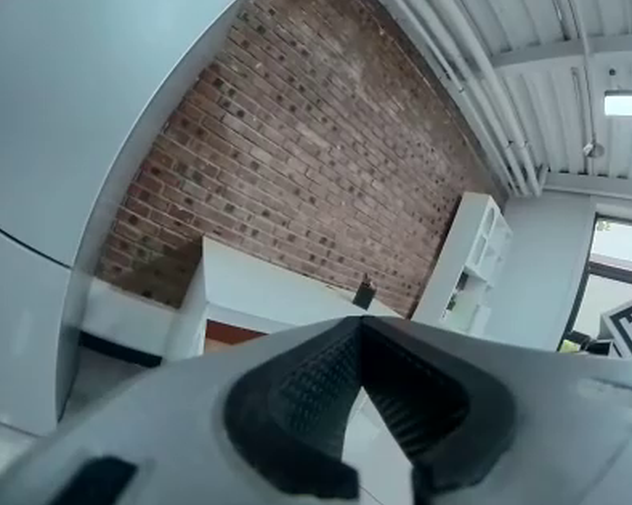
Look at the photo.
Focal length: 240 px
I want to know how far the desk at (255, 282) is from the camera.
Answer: about 95.4 cm
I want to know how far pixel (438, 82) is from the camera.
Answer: about 150.6 cm
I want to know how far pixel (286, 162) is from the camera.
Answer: about 121.4 cm
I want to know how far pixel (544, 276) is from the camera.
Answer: about 210.9 cm
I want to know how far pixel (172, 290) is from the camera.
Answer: about 116.2 cm
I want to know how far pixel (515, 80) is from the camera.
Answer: about 133.7 cm
